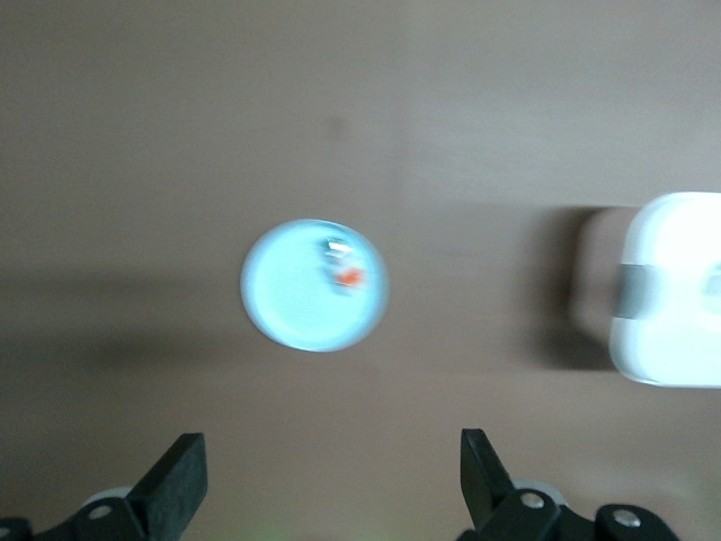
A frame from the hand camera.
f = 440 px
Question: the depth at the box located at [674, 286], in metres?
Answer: 0.513 metres

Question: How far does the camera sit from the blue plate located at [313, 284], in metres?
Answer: 0.614 metres

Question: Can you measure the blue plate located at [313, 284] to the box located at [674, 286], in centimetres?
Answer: 45.0 centimetres

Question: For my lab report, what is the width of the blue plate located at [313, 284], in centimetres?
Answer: 20.9 centimetres

